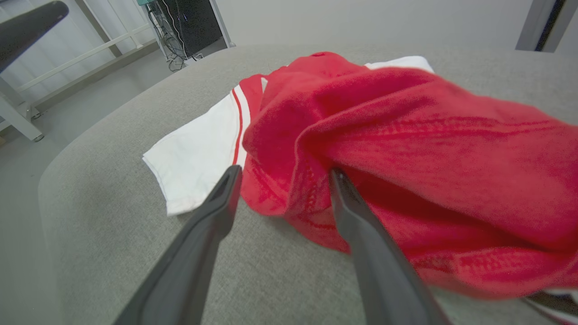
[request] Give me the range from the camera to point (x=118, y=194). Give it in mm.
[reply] around 223 mm
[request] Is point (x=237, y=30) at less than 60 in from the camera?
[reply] yes
